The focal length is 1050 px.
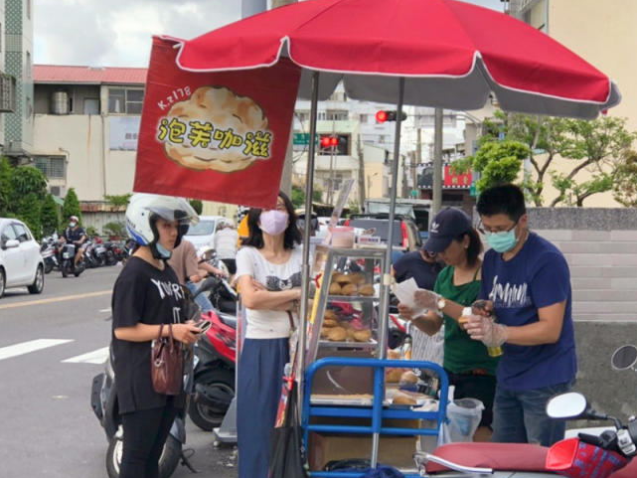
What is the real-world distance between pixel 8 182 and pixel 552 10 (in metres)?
21.7

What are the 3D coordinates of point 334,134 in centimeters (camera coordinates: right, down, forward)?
(22, -141, 1415)

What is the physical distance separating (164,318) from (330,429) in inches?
38.9

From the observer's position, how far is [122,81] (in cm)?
6210

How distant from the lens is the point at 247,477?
606 centimetres

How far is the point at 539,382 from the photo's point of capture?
15.4ft

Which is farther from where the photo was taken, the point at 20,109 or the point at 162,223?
the point at 20,109

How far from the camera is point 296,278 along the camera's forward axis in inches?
236

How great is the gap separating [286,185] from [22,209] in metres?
34.3

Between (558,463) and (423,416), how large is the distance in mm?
1511

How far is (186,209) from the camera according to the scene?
5283 millimetres

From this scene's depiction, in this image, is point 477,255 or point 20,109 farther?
point 20,109

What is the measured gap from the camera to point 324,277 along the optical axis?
4.96m

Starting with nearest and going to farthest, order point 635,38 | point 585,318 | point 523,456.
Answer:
point 523,456 → point 585,318 → point 635,38

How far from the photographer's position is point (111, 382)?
6.50 metres

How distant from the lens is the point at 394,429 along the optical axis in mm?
4843

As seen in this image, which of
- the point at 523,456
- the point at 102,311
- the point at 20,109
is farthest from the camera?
the point at 20,109

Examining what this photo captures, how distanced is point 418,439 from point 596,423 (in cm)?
304

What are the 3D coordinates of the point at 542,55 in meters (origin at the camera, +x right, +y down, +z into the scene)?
(0.97, -0.80, 4.50)

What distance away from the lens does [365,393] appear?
4.97m

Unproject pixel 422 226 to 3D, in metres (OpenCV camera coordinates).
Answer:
(3.92, -0.48, 39.27)

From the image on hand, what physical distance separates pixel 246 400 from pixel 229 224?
15133 mm

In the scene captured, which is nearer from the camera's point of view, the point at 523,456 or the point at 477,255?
the point at 523,456
